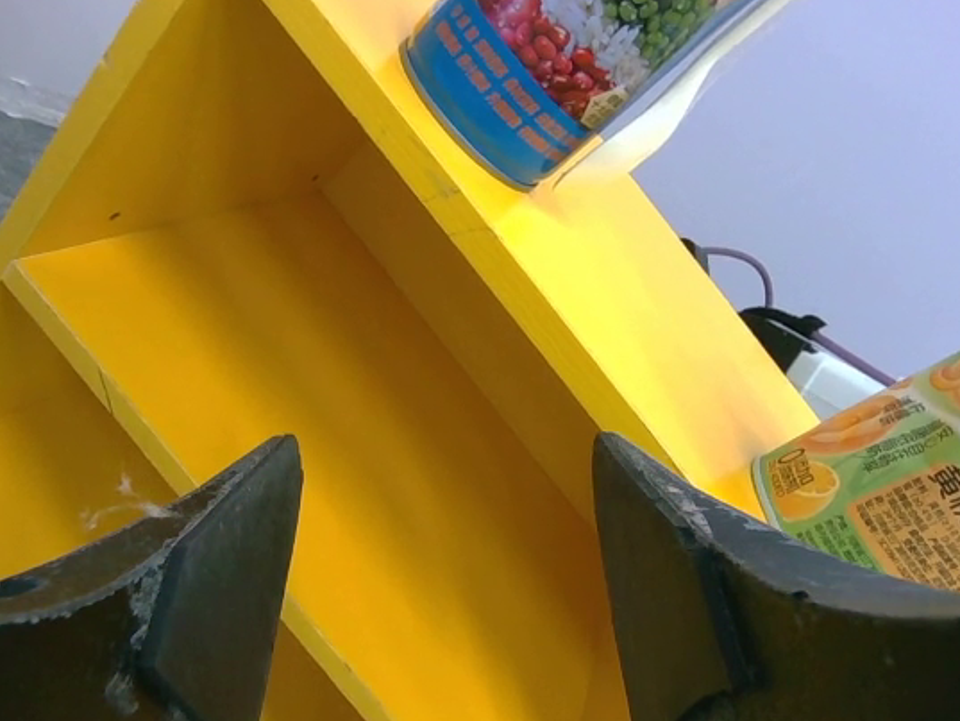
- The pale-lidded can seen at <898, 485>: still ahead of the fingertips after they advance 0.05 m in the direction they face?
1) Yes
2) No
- 2)
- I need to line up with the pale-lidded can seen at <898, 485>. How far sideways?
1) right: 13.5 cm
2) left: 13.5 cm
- 1)
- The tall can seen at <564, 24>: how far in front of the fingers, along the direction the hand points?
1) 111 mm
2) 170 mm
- 1)
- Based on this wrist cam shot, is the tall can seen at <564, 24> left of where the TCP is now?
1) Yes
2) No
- 2)
